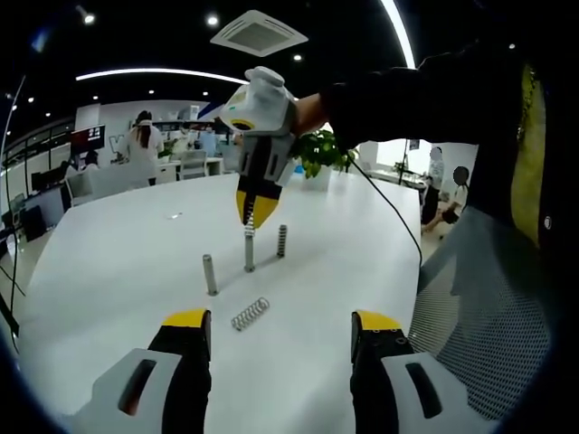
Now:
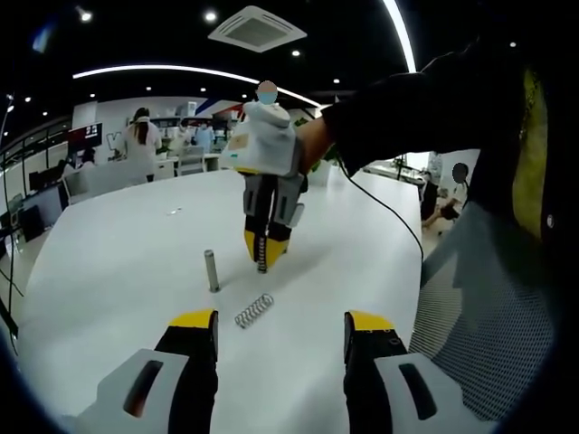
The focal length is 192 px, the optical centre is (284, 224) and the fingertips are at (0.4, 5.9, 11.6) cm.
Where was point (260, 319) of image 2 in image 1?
[257, 322]
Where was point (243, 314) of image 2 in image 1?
[239, 317]
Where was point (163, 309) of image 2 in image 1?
[160, 312]
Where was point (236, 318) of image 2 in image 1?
[232, 321]
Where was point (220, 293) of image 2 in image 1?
[217, 296]
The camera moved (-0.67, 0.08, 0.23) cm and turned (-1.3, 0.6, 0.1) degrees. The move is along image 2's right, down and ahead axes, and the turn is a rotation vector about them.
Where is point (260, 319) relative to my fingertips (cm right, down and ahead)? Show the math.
Match in image 1: (257, 322)
Lens distortion: small
Without the rotation = (257, 322) rotated by (1.3, -0.6, -0.1) degrees = (255, 317)
Disparity in x = 255 - 260 = -5 px, too small to triangulate
Estimated depth ≈ 19.9 cm
Right of the camera ≈ -2.7 cm
Down from the camera ≈ 10.8 cm
Offset = (right, down, depth) - fingertips = (-2.7, 10.8, 19.9) - (0.4, 5.9, 11.6) = (-3.1, 4.9, 8.3) cm
Would closing now pinch that exact spot? no
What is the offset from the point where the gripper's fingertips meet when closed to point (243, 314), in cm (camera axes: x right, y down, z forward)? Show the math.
Match in image 1: (239, 317)
Lens distortion: small
Without the rotation = (239, 317) rotated by (1.3, -0.6, -0.1) degrees = (238, 312)
Disparity in x = 238 - 243 = -5 px, too small to triangulate
Estimated depth ≈ 19.5 cm
Right of the camera ≈ -4.6 cm
Down from the camera ≈ 10.0 cm
Offset = (right, down, depth) - fingertips = (-4.6, 10.0, 19.5) - (0.4, 5.9, 11.6) = (-5.0, 4.1, 7.9) cm
Would closing now pinch that exact spot? no
